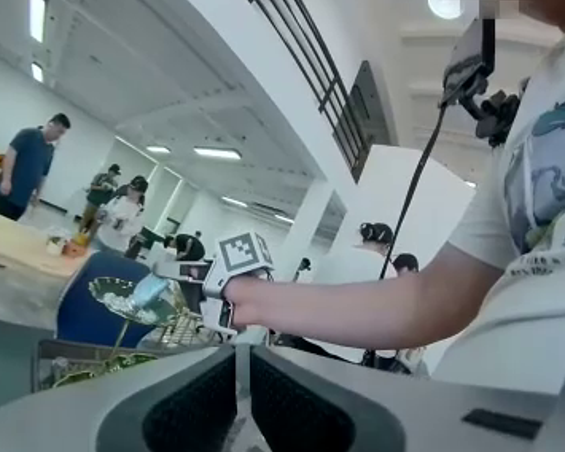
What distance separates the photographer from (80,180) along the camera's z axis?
189.93 inches

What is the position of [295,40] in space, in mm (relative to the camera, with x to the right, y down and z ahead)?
(197, -2007, 2266)

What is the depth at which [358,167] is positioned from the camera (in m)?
4.259

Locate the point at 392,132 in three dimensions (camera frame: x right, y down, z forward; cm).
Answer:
(260.2, -215.4, 533.4)

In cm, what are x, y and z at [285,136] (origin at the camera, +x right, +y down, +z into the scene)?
(5.0, -98.9, 257.7)

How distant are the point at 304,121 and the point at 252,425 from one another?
258.1 centimetres

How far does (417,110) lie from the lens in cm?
578.4

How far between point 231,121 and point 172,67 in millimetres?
1111

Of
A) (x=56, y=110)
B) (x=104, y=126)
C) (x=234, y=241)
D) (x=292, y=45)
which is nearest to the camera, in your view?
(x=234, y=241)

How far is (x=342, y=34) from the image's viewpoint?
10.005 feet

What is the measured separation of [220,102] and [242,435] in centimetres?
300.0

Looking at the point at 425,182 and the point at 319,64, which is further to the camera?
the point at 425,182

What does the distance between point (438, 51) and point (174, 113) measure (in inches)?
207.80

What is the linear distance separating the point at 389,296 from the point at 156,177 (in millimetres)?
6740

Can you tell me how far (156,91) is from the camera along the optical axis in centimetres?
310.6

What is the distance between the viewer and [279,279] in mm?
3012

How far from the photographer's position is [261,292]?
1.161 ft

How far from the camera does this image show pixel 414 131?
248.70 inches

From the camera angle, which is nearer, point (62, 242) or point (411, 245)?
point (62, 242)

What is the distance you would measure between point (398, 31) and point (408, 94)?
62.17 inches

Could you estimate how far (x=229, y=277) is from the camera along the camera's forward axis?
34.7cm

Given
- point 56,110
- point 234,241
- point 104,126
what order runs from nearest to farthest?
point 234,241 → point 56,110 → point 104,126

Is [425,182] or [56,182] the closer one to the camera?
[425,182]
